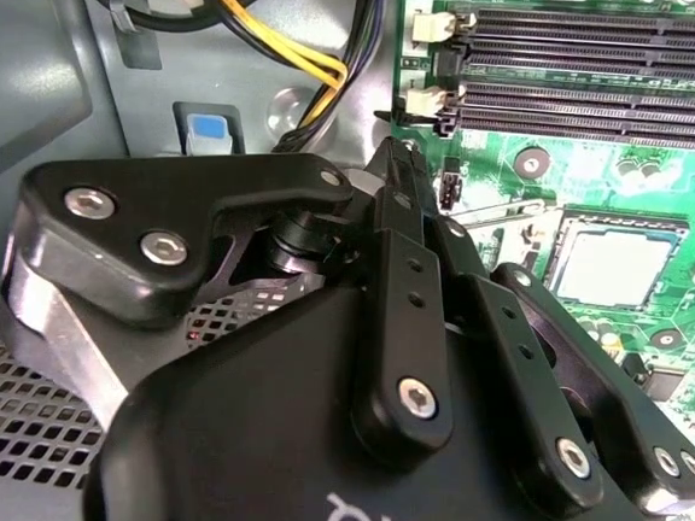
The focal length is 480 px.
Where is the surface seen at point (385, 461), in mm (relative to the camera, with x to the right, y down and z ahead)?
(5, 27, 64)

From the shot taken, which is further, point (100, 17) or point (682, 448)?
point (100, 17)

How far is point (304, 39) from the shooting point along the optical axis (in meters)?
0.161

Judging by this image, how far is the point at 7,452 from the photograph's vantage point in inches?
3.67

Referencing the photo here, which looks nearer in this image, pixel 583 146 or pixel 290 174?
pixel 290 174

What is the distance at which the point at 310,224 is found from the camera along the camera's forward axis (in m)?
0.116

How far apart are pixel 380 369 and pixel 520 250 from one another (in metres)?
0.132

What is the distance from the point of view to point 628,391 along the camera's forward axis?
3.98 inches

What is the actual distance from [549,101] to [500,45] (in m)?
0.024

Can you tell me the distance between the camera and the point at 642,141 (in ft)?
0.481

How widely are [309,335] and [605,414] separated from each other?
0.067 metres

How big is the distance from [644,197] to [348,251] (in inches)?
4.49

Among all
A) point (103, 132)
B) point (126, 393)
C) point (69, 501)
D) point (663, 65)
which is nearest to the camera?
point (126, 393)

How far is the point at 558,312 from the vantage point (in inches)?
4.66

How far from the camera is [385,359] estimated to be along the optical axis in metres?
0.071

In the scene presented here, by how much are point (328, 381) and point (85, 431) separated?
59 millimetres

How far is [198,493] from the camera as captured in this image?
51 millimetres

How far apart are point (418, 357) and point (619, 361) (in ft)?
0.593

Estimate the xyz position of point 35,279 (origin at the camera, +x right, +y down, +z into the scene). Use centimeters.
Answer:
(-4.7, 0.3, 7.2)

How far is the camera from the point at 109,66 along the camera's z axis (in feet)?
0.582

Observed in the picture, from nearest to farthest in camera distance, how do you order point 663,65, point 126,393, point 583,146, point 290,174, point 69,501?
point 126,393
point 69,501
point 290,174
point 663,65
point 583,146

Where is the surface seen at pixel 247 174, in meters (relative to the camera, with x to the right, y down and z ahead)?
(-0.021, -0.018, 0.102)

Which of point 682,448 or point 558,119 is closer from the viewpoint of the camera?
point 682,448
